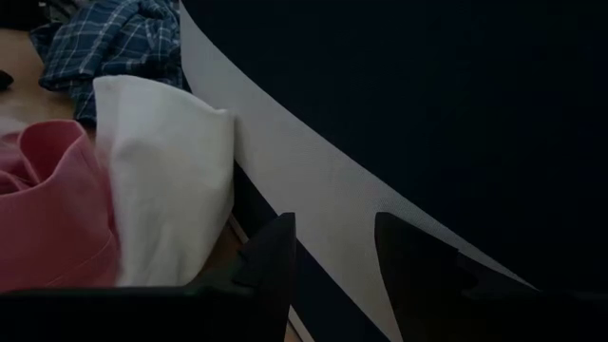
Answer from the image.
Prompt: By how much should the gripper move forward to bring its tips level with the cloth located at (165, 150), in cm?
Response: 6.5 cm.

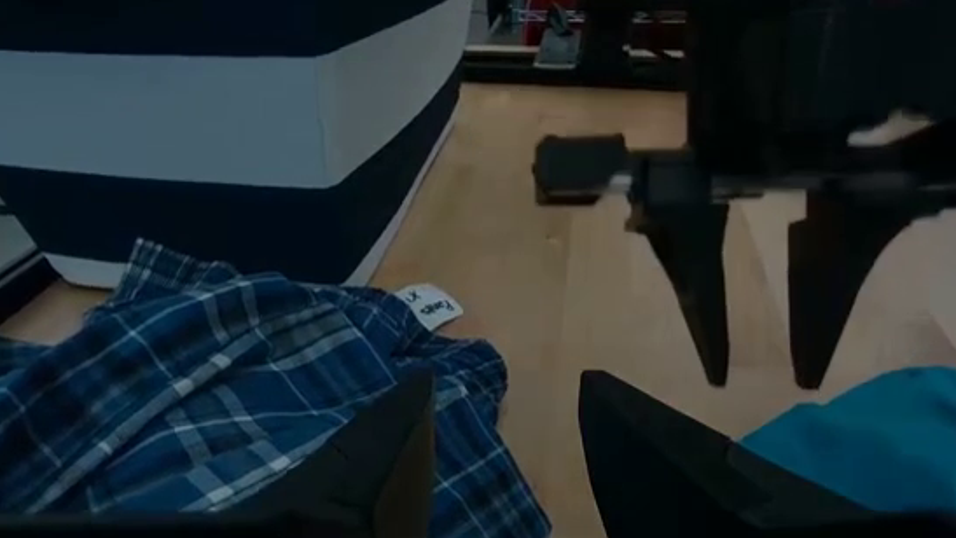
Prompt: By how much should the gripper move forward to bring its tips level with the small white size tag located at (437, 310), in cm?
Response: 21.9 cm.

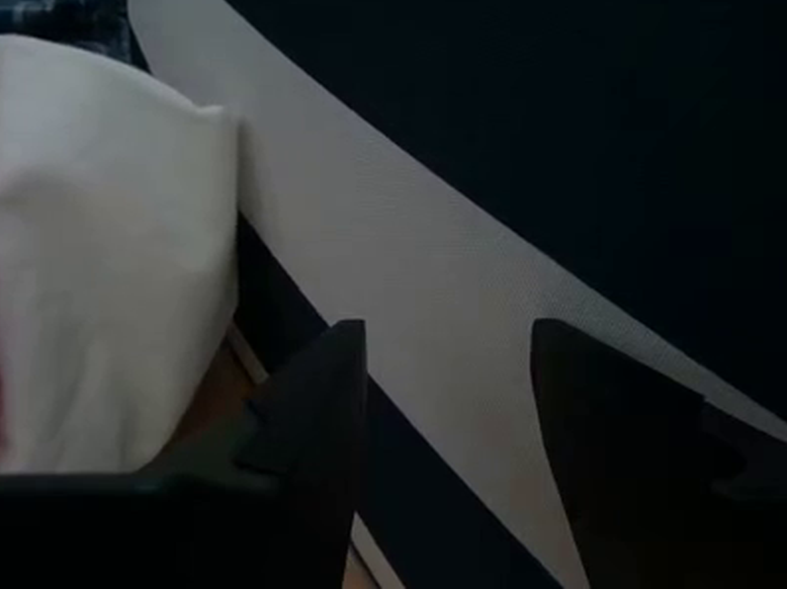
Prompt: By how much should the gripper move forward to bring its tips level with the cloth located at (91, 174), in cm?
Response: 6.5 cm.

